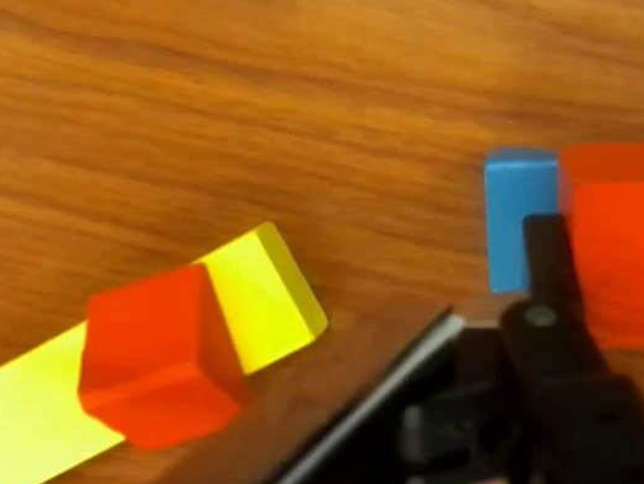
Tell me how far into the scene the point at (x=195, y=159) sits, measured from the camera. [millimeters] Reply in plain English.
From where the picture was taken, the point at (x=195, y=159) is about 222 millimeters away.

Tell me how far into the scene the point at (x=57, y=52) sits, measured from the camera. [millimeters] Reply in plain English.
From where the picture was taken, the point at (x=57, y=52) is about 226 millimeters away.

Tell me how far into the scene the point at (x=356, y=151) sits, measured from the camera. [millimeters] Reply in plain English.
From where the picture was taken, the point at (x=356, y=151) is about 211 millimeters away.

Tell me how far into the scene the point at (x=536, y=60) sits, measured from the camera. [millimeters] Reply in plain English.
From where the picture was taken, the point at (x=536, y=60) is about 195 millimeters away.

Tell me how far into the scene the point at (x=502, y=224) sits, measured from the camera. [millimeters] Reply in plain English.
From where the picture was taken, the point at (x=502, y=224) is about 175 millimeters away.

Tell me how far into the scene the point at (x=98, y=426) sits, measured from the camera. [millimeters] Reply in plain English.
From where the picture was taken, the point at (x=98, y=426) is about 225 millimeters away.

